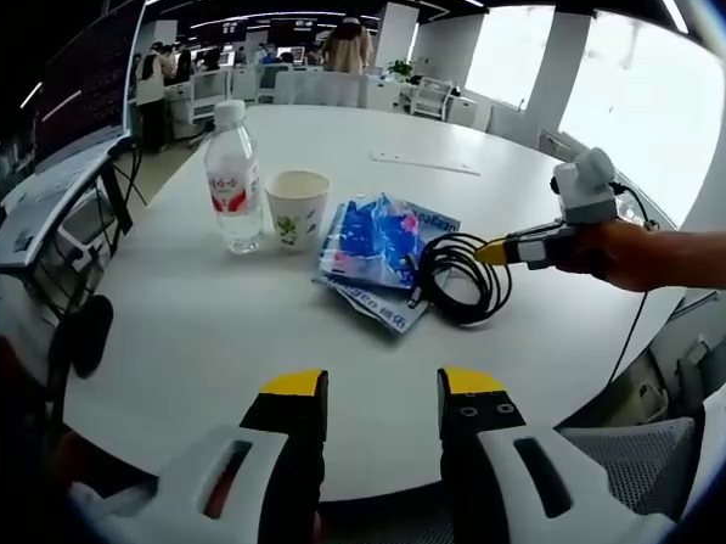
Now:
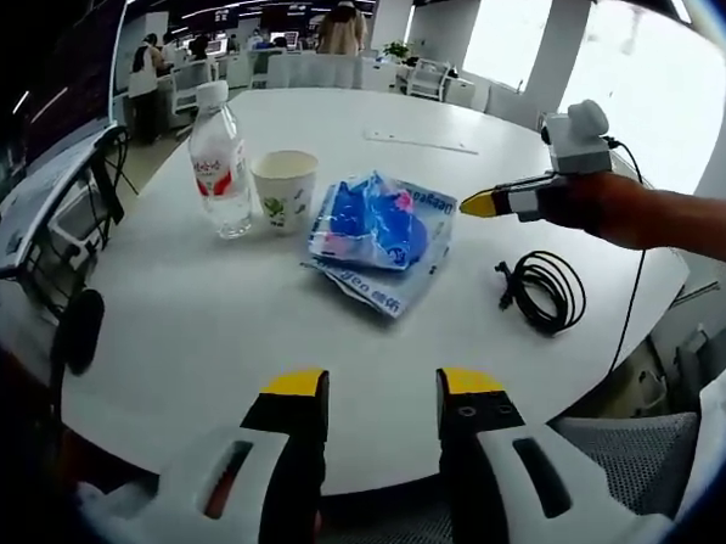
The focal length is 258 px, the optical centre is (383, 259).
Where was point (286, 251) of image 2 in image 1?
[297, 268]
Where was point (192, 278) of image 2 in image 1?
[204, 290]
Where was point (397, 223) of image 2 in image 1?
[403, 243]
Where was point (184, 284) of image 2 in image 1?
[195, 295]
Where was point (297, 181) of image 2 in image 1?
[310, 202]
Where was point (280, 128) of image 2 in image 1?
[288, 146]
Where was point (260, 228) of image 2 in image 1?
[272, 245]
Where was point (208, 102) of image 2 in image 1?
[226, 121]
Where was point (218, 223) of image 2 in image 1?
[230, 238]
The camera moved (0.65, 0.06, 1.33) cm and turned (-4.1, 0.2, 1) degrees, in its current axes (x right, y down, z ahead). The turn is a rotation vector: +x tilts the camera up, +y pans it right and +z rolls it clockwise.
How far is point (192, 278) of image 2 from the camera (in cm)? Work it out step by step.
Match in image 1: (204, 290)
Lens distortion: too large to triangulate
Depth by eye ≈ 21.8 cm
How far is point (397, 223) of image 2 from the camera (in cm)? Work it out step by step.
Match in image 1: (403, 243)
Lens distortion: small
Corrected for the turn = (403, 243) rotated by (4.1, -0.2, -1) degrees = (402, 224)
Shift in x = 402 - 397 = 5 px, too small to triangulate
Depth by eye ≈ 30.2 cm
